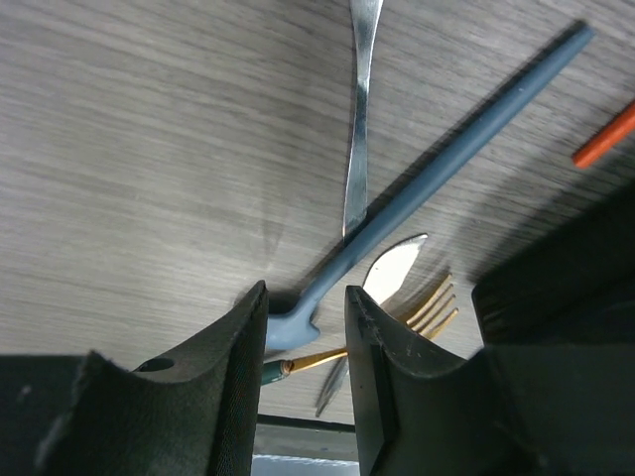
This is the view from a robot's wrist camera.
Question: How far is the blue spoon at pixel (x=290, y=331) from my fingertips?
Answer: roughly 3.9 centimeters

